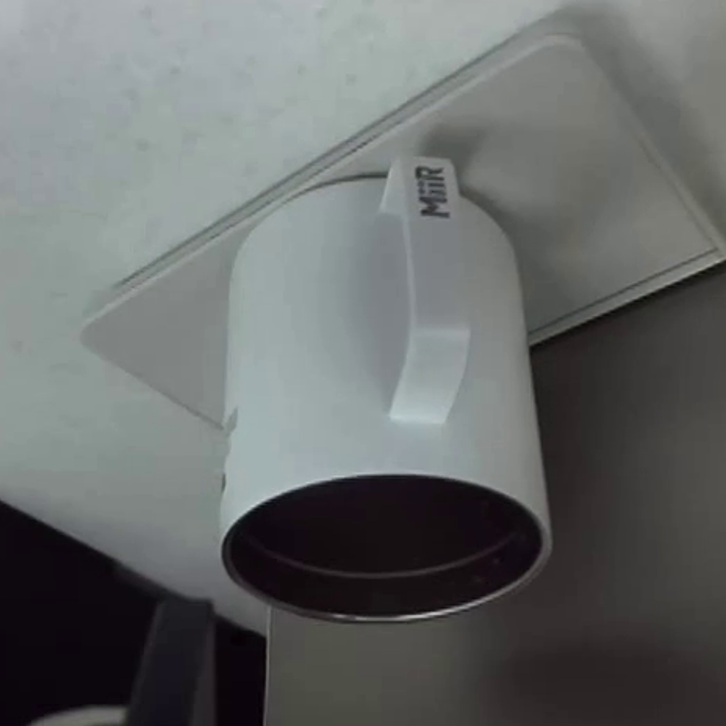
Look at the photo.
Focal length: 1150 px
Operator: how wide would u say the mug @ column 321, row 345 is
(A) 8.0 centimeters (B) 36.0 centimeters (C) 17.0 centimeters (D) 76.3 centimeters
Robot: (A) 8.0 centimeters
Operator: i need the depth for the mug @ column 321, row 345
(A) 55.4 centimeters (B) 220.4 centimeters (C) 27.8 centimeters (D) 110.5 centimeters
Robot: (C) 27.8 centimeters
